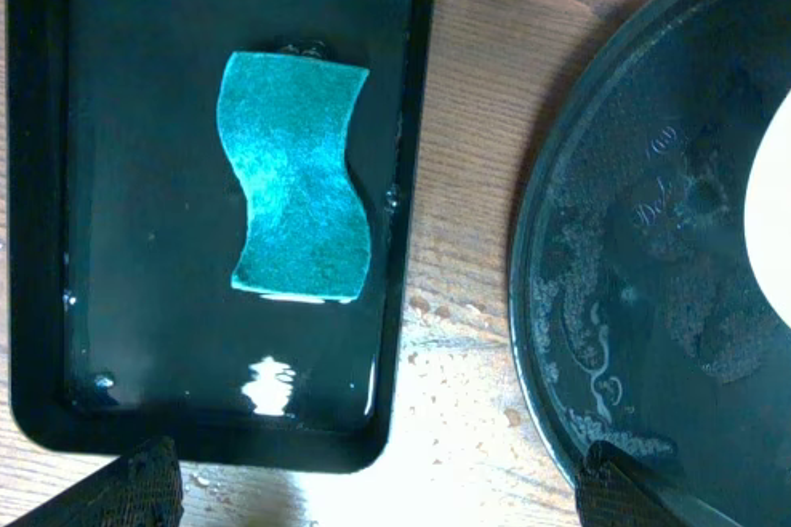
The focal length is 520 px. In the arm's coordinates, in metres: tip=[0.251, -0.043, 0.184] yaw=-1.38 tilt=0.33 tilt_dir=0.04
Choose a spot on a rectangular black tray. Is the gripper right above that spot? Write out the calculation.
Rectangular black tray: pixel (143, 341)
Spot straight below the gripper: (361, 300)
Offset right in the image ≈ -0.120 m
Offset up in the image ≈ -0.024 m
Image right, in the arm's axes = (cos(yaw), sin(yaw)) = (cos(-1.38), sin(-1.38)) = (0.190, -0.982)
Image up, in the arm's axes = (-sin(yaw), cos(yaw)) = (0.982, 0.190)
Move = offset right * image right + offset up * image up = -0.120 * (0.190, -0.982) + (-0.024) * (0.982, 0.190) = (-0.046, 0.113) m
Goal = tip + move = (0.251, -0.043) + (-0.046, 0.113) = (0.205, 0.070) m
Distance to move = sqrt((-0.046)^2 + 0.113^2) = 0.122 m
Lined up (within 0.02 m)? 0.122 >= 0.02, so no
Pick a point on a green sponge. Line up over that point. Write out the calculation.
Green sponge: pixel (289, 93)
Spot straight below the gripper: (361, 300)
Offset right in the image ≈ -0.034 m
Offset up in the image ≈ 0.102 m
Image right, in the arm's axes = (cos(yaw), sin(yaw)) = (cos(-1.38), sin(-1.38)) = (0.190, -0.982)
Image up, in the arm's axes = (-sin(yaw), cos(yaw)) = (0.982, 0.190)
Move = offset right * image right + offset up * image up = -0.034 * (0.190, -0.982) + 0.102 * (0.982, 0.190) = (0.094, 0.053) m
Goal = tip + move = (0.251, -0.043) + (0.094, 0.053) = (0.345, 0.010) m
Distance to move = sqrt(0.094^2 + 0.053^2) = 0.108 m
Lined up already (within 0.02 m)? 0.108 >= 0.02, so no
